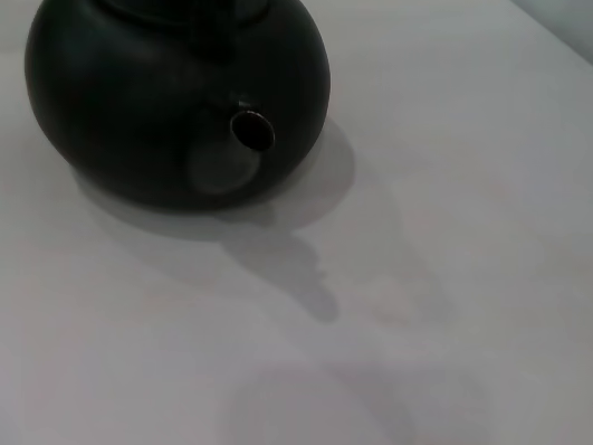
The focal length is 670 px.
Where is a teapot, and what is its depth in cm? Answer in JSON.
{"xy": [172, 83], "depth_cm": 25.0}
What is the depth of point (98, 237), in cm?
29.0
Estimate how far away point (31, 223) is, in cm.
29.0
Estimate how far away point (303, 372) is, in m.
0.257
